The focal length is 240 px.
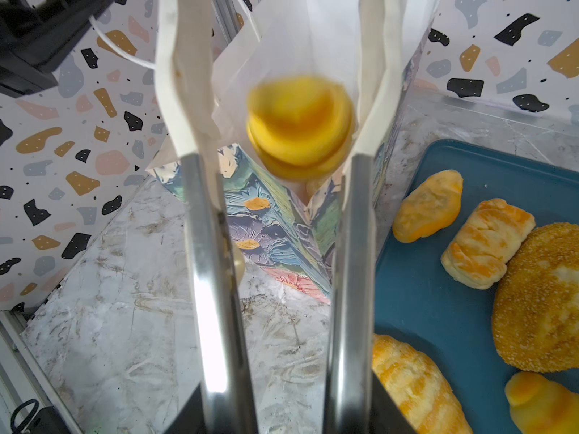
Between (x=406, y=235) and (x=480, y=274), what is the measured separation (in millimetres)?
85

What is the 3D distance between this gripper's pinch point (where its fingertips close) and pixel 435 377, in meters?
0.241

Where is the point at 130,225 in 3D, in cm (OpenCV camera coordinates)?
(-30.8, 1.5, 47.2)

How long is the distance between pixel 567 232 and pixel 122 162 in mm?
736

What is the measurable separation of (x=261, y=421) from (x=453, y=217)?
1.125 feet

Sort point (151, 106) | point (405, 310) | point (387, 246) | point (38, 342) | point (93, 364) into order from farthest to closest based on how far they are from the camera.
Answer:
point (151, 106)
point (38, 342)
point (93, 364)
point (387, 246)
point (405, 310)

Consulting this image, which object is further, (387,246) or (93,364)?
(93,364)

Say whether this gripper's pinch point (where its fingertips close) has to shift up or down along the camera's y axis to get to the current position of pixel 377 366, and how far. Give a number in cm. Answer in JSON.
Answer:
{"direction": "down", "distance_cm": 10.4}

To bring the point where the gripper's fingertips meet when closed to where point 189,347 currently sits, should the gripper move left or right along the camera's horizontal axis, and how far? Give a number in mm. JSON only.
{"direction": "left", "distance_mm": 144}

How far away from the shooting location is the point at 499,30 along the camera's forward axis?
359 mm

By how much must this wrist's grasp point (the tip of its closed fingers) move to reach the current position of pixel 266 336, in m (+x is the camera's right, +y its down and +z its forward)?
(-0.031, 0.106, 0.247)

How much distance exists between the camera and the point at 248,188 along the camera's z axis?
15.7 centimetres

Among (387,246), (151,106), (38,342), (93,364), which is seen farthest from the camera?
(151,106)

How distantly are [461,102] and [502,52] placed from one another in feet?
0.265

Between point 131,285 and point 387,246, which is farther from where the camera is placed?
point 131,285

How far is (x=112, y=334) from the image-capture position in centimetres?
39.0

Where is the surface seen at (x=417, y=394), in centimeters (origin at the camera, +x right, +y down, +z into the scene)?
(12.7, 16.4, 24.2)

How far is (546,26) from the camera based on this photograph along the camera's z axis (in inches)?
12.99

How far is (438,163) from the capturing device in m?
0.389

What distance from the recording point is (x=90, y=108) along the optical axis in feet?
1.466

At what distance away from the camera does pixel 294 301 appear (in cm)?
35.3

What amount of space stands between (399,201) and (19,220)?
64.5cm

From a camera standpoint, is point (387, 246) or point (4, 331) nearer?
point (387, 246)

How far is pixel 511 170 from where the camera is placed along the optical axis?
361 mm

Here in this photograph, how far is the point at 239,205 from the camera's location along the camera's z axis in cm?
17.5

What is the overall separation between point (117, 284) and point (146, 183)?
0.643 ft

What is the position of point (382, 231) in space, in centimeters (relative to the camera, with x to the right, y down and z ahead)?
(14.0, 2.0, 36.7)
